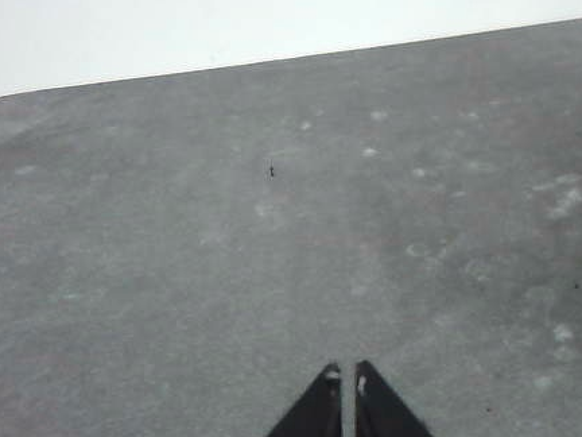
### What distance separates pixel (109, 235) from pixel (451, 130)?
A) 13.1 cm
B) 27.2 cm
B

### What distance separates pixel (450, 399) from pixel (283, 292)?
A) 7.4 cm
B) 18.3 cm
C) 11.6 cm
C

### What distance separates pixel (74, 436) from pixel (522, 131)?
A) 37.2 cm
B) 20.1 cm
A

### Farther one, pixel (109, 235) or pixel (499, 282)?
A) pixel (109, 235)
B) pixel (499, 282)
A

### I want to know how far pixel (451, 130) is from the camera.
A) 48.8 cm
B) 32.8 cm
A

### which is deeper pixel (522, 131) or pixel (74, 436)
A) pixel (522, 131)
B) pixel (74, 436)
A

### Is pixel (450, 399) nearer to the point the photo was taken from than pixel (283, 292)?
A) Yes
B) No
A

